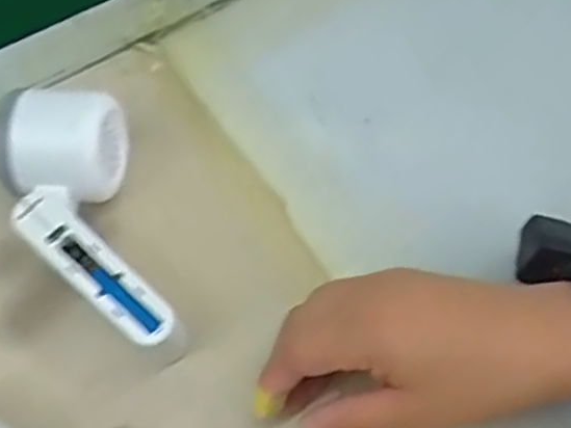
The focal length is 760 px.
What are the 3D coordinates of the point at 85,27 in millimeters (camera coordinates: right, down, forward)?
(-120, -112, 467)

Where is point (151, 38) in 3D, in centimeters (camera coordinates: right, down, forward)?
(-8.1, -10.6, 46.6)

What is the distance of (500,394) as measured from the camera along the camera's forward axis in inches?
12.14

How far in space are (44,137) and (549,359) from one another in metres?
0.259

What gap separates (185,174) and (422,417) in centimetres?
18.7

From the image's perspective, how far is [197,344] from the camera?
0.387 metres

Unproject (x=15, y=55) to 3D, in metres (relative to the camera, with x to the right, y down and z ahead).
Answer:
(-0.162, -0.095, 0.465)

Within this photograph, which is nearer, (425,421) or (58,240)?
(425,421)

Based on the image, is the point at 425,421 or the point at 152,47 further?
the point at 152,47

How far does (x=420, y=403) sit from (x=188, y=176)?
0.181m

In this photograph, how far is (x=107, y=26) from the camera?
1.533 feet

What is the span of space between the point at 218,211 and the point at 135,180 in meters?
0.057

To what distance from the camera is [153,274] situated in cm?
40.1

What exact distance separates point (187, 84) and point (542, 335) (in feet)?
0.834

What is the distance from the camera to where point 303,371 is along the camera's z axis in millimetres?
327

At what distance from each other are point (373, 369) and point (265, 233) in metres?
0.110

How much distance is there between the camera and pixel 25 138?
383 millimetres

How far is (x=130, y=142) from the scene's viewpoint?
1.422ft

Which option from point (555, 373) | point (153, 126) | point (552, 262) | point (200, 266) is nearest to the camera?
point (555, 373)

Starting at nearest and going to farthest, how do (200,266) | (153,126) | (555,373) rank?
(555,373), (200,266), (153,126)

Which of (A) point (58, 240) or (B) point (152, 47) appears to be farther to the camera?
(B) point (152, 47)

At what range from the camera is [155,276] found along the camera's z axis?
40.0 centimetres

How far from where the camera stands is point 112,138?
16.02 inches
